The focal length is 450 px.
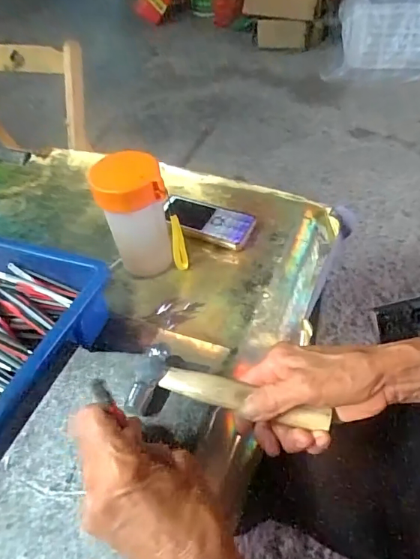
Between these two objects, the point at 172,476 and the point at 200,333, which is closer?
the point at 172,476

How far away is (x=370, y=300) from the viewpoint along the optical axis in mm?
1153

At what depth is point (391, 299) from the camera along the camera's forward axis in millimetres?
1144

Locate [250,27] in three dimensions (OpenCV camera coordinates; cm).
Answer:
(19.0, -117.3, 208.5)

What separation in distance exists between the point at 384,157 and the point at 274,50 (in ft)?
2.873

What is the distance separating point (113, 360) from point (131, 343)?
0.083 m

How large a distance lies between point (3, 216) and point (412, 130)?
5.136ft

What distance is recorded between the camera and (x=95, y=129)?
66.22 inches

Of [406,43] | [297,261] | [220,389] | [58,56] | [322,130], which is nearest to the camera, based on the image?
[220,389]

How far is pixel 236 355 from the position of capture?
44.0 cm

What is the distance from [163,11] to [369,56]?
44.73 inches

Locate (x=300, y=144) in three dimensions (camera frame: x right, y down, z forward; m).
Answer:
(0.333, -0.496, 1.655)

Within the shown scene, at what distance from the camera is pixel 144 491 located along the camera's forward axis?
0.747 ft

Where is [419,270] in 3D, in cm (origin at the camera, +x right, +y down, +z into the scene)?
(55.8, -2.5, 119.5)

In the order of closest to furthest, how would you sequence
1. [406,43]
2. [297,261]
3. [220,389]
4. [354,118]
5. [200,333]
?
[220,389], [200,333], [297,261], [354,118], [406,43]

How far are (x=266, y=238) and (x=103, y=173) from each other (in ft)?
0.703

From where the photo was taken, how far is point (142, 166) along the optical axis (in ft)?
1.447

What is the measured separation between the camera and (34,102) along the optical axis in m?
1.189

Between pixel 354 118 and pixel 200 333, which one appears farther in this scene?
pixel 354 118

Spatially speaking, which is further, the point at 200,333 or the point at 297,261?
the point at 297,261

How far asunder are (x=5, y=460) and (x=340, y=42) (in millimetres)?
2224

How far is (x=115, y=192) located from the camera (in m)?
0.425

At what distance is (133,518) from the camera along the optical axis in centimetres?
22.6
